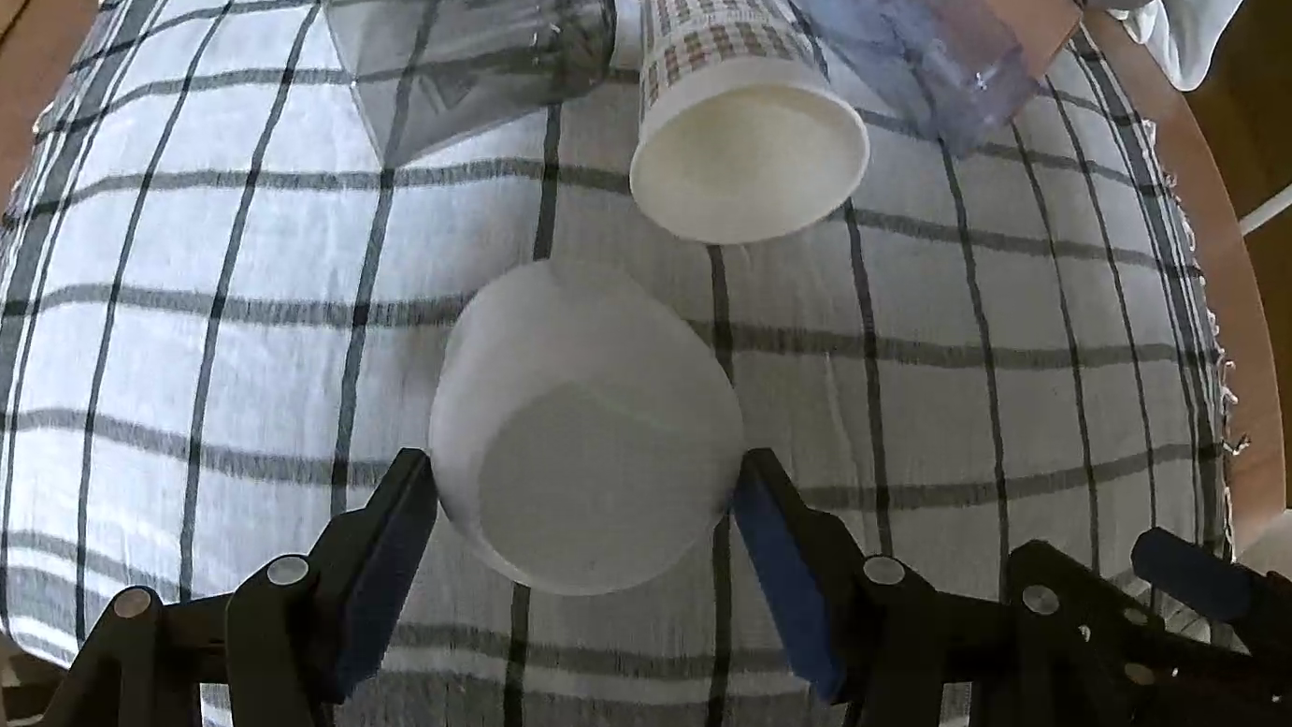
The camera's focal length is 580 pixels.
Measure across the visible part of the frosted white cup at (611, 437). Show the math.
Actual span ≈ 5.8 cm
Endpoints: (436, 395), (737, 468)
Span in pixels = sqrt((737 - 436)^2 + (468 - 395)^2) = 310 px
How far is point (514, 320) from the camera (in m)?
0.11
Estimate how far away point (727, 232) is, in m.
0.19
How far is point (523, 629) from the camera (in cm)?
15.2
